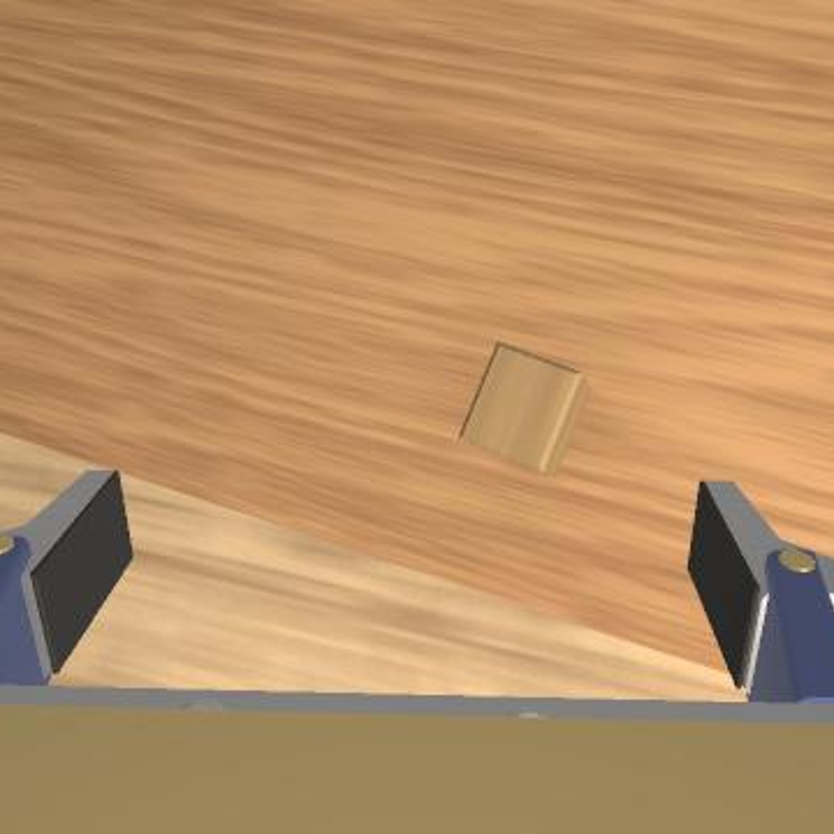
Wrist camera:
Query: Let me know the depth of the block @ 527,408.
Result: approximately 223 millimeters
Query: How far is pixel 814,269 from the end of the gripper fingers?
Result: approximately 154 millimeters
Query: Project the fingertip-to-pixel 427,84 vector onto the approach axis: how long is it?
Result: approximately 166 millimeters
Query: Do the fingers need to come up or go down in the wrist cam's view to aim at pixel 427,84?
Result: up
Query: on the wrist cam picture how far up or down is pixel 744,107 from where the fingers aim
Result: 58 millimeters up
